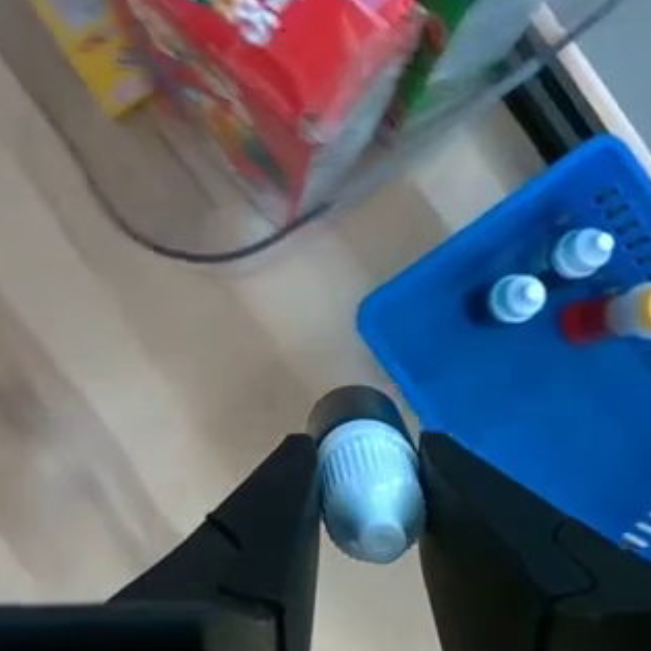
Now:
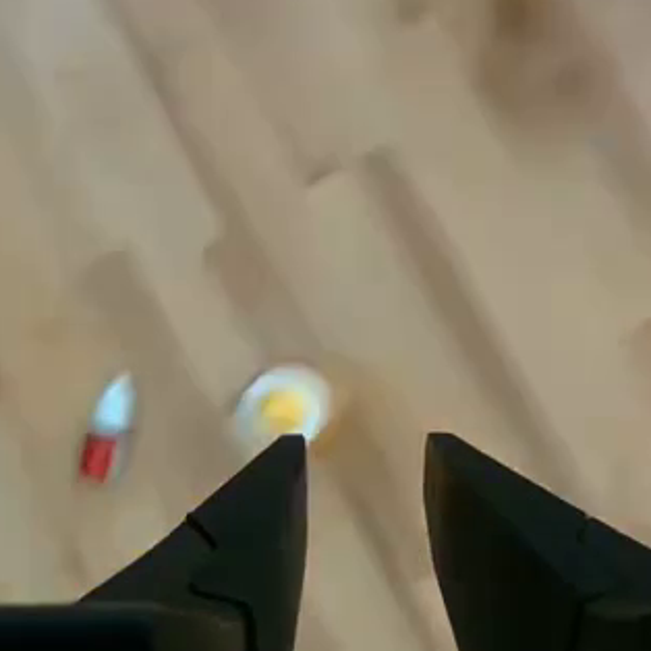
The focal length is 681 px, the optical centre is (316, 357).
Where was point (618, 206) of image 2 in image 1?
hidden
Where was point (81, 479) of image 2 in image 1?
out of view
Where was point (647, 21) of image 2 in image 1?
[161, 411]
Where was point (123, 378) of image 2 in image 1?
out of view
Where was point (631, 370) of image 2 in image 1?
out of view
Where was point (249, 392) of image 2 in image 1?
out of view
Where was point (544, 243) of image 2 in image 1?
out of view
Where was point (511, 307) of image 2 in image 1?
out of view
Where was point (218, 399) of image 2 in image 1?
out of view
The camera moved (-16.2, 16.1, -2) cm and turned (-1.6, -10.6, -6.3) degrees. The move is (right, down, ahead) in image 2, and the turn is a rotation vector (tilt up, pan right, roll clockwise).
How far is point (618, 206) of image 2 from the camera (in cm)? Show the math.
Same point in image 1: hidden, so can't triangulate
Estimated depth ≈ 30.2 cm
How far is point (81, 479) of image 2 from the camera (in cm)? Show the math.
Same point in image 1: out of view, so can't triangulate
Estimated depth ≈ 32.5 cm
